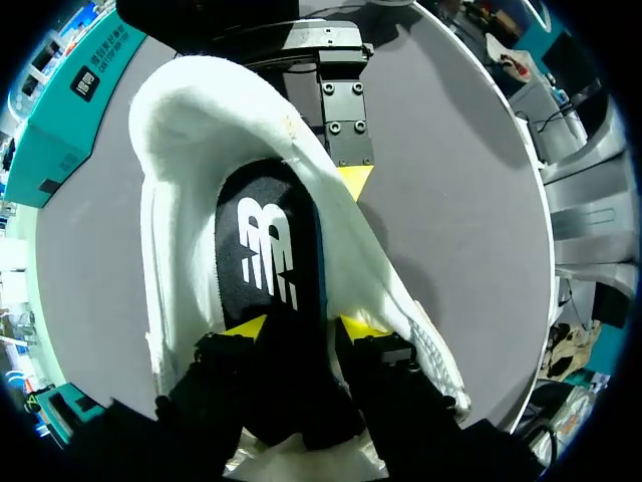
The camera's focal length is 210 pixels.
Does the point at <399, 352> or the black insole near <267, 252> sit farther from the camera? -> the black insole near <267, 252>
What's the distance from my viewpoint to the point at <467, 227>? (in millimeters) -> 150 mm
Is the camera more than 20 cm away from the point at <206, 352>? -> no
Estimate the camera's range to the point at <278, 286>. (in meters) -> 0.112 m
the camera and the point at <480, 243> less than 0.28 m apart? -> yes
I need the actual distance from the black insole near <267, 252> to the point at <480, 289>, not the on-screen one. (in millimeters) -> 185 mm
